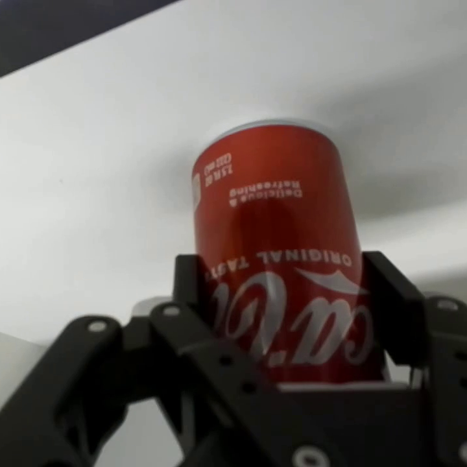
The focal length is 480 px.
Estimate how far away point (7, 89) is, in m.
0.15
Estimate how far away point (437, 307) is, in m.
0.12
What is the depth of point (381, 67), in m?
0.14
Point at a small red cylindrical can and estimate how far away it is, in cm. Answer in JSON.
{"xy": [279, 250], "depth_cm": 13.8}
